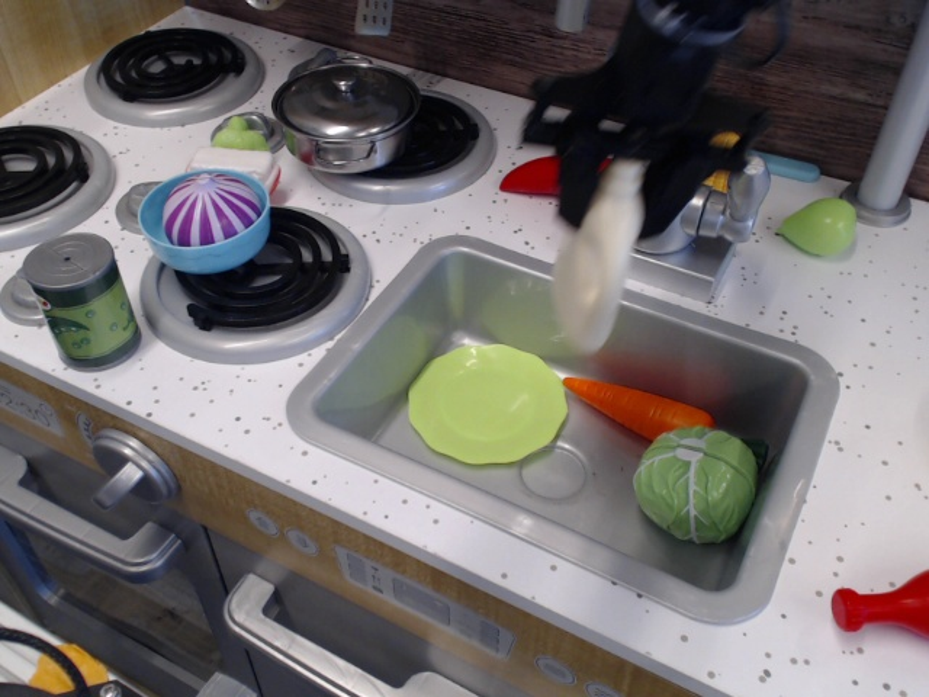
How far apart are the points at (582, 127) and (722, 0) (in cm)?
7.8
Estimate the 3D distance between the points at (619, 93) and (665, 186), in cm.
5.0
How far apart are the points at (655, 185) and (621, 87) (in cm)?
5.9
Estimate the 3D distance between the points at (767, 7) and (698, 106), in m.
0.06
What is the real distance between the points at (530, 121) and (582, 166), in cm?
3.0
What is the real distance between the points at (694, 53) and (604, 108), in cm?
4.2
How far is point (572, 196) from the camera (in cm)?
39.5
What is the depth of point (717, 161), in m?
0.39
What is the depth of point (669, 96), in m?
0.35
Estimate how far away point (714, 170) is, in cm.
39.4
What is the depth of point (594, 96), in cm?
36.7
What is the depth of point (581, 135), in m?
0.37
